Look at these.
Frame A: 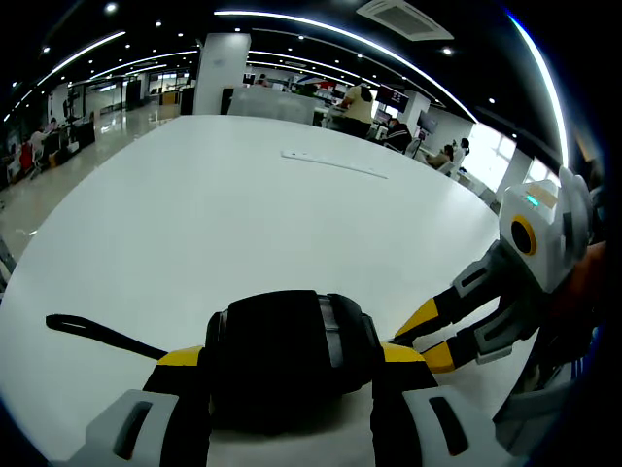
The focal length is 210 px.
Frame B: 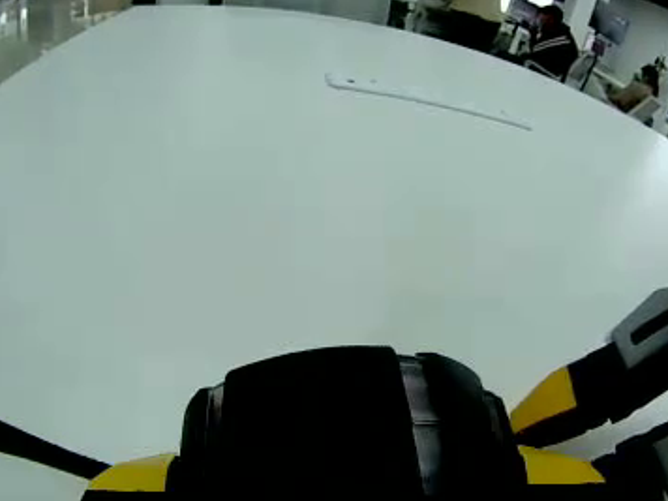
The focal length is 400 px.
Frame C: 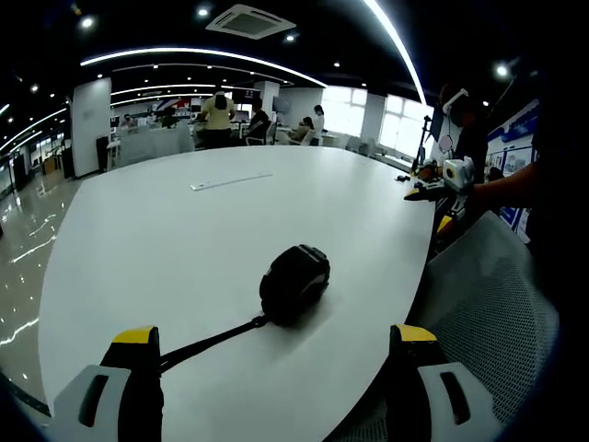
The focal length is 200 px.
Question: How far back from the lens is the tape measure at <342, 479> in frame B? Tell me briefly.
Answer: About 62 millimetres.

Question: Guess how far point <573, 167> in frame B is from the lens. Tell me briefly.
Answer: Estimated at 399 millimetres.

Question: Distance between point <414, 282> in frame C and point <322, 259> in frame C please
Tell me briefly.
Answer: Roughly 234 millimetres in a straight line.

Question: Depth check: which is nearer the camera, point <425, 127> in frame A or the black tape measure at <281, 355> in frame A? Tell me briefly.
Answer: The closer one is the black tape measure at <281, 355> in frame A.

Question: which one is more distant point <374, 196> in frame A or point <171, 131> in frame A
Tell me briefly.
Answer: The farther one is point <171, 131> in frame A.

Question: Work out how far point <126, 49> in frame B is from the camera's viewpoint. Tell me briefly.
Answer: Its depth is about 468 millimetres.

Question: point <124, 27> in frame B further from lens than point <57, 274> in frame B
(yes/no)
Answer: yes

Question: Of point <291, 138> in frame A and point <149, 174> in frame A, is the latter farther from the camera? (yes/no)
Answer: no

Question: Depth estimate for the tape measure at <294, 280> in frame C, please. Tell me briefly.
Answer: 195 millimetres, roughly.

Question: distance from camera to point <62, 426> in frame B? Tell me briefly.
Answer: The depth is 124 millimetres.

